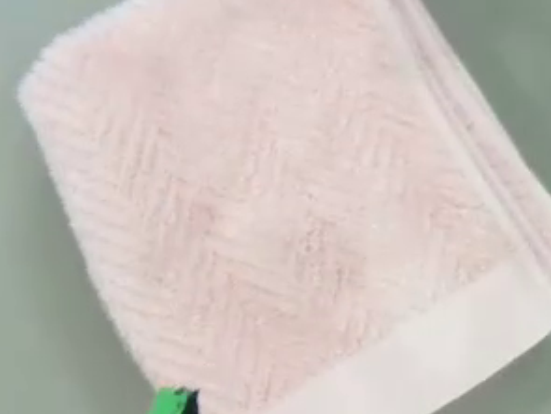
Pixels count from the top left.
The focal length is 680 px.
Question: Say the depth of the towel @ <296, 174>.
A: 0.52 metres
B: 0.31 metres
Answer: B

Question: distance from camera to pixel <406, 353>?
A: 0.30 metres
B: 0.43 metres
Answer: A

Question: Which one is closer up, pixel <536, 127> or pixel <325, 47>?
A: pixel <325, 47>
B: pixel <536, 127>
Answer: A

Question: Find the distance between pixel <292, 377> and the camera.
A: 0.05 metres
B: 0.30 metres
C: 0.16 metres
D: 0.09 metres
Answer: B

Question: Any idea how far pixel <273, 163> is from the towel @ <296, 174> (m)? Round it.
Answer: 0.01 metres.

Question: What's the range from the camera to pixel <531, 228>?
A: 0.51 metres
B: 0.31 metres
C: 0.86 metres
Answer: B

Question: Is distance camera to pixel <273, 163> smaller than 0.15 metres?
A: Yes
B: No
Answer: B

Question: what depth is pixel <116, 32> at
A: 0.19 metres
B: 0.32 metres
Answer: B

